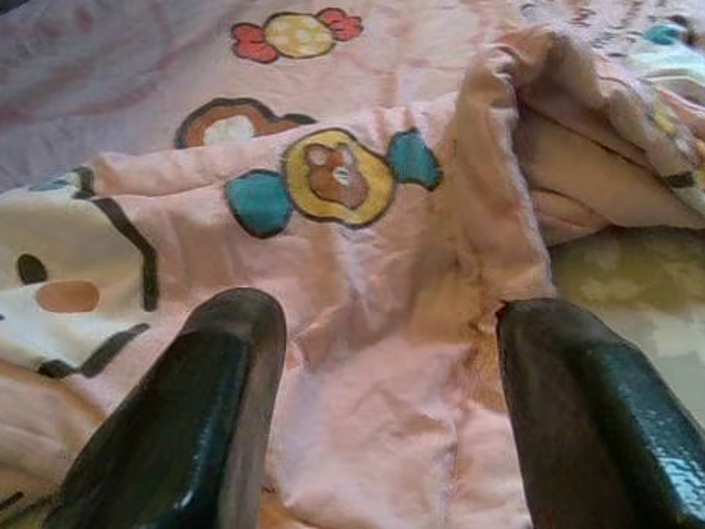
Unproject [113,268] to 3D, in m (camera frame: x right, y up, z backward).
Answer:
(-0.141, -0.003, -0.354)

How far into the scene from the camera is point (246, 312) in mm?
88

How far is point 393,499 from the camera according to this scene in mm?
297

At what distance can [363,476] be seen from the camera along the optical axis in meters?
0.30

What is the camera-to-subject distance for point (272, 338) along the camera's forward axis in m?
0.09

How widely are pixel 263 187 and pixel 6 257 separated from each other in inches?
6.20

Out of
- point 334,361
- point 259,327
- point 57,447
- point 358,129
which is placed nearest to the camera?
point 259,327

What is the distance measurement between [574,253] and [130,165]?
0.30 metres

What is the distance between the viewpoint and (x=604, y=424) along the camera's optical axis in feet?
0.21

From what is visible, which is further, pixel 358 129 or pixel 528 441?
pixel 358 129

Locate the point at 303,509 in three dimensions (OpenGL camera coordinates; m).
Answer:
(-0.024, -0.120, -0.290)

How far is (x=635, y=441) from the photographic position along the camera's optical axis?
60mm

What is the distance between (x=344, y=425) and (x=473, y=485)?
73 millimetres

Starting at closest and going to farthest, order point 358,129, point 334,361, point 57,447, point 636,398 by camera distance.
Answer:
point 636,398 → point 57,447 → point 334,361 → point 358,129

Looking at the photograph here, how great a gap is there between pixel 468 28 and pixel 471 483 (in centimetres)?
42.8

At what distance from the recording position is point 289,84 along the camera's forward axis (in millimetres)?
517

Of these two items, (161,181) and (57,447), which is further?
(161,181)

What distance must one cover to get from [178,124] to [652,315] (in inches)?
14.87

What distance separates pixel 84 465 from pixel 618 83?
0.38m

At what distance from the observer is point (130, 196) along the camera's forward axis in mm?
365

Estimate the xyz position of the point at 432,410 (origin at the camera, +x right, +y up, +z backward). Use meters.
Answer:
(0.043, -0.082, -0.334)

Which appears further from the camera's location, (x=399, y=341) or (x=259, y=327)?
(x=399, y=341)

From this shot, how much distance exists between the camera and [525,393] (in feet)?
0.29
